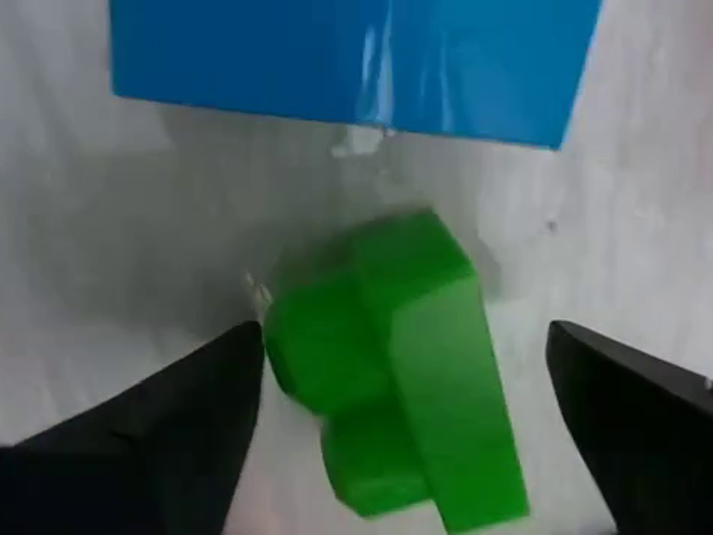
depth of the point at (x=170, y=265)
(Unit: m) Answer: 0.104 m
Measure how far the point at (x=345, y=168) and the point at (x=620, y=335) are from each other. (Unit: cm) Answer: 9.7 cm
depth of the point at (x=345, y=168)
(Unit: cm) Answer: 10.4 cm
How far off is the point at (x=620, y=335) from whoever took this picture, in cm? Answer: 14.0 cm
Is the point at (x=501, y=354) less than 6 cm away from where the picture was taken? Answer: no
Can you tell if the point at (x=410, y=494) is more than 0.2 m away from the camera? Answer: no
